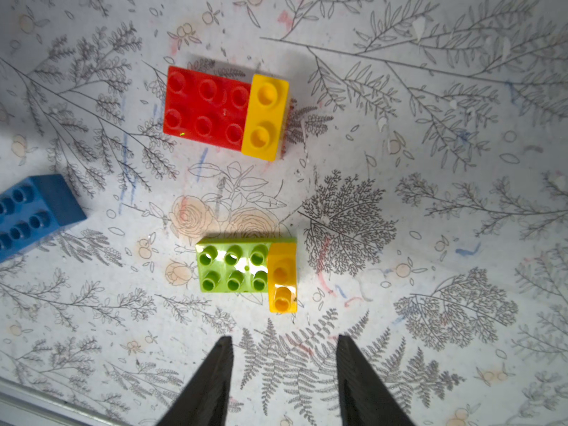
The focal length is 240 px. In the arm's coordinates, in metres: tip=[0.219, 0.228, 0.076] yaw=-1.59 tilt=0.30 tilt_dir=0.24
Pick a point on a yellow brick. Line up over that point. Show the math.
Yellow brick: at (282, 279)
Going straight down, the gripper lands at: (290, 301)
Error right in the picture ≈ -0.004 m
Error up in the picture ≈ 0.011 m
Picture right, in the arm's axes = (cos(yaw), sin(yaw)) = (cos(-1.59), sin(-1.59)) = (-0.019, -1.000)
Picture up, in the arm's axes = (-sin(yaw), cos(yaw)) = (1.000, -0.019)
Move = error right * picture right + error up * picture up = -0.004 * (-0.019, -1.000) + 0.011 * (1.000, -0.019) = (0.011, 0.004) m
Target = tip + move = (0.219, 0.228) + (0.011, 0.004) = (0.230, 0.232) m
Distance to move = sqrt(0.011^2 + 0.004^2) = 0.012 m
Lined up before moving (within 0.02 m)? 0.012 < 0.02, so yes
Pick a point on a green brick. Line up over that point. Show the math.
Green brick: at (233, 269)
Going straight down, the gripper lands at: (290, 301)
Error right in the picture ≈ -0.038 m
Error up in the picture ≈ 0.007 m
Picture right, in the arm's axes = (cos(yaw), sin(yaw)) = (cos(-1.59), sin(-1.59)) = (-0.019, -1.000)
Picture up, in the arm's axes = (-sin(yaw), cos(yaw)) = (1.000, -0.019)
Move = error right * picture right + error up * picture up = -0.038 * (-0.019, -1.000) + 0.007 * (1.000, -0.019) = (0.008, 0.038) m
Target = tip + move = (0.219, 0.228) + (0.008, 0.038) = (0.227, 0.266) m
Distance to move = sqrt(0.008^2 + 0.038^2) = 0.039 m
Lined up before moving (within 0.02 m)? 0.039 >= 0.02, so no
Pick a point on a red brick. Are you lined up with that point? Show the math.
Red brick: at (205, 107)
Going straight down, the gripper lands at: (290, 301)
Error right in the picture ≈ -0.046 m
Error up in the picture ≈ 0.094 m
Picture right, in the arm's axes = (cos(yaw), sin(yaw)) = (cos(-1.59), sin(-1.59)) = (-0.019, -1.000)
Picture up, in the arm's axes = (-sin(yaw), cos(yaw)) = (1.000, -0.019)
Move = error right * picture right + error up * picture up = -0.046 * (-0.019, -1.000) + 0.094 * (1.000, -0.019) = (0.095, 0.044) m
Target = tip + move = (0.219, 0.228) + (0.095, 0.044) = (0.314, 0.272) m
Distance to move = sqrt(0.095^2 + 0.044^2) = 0.105 m
Lined up (within 0.02 m)? 0.105 >= 0.02, so no
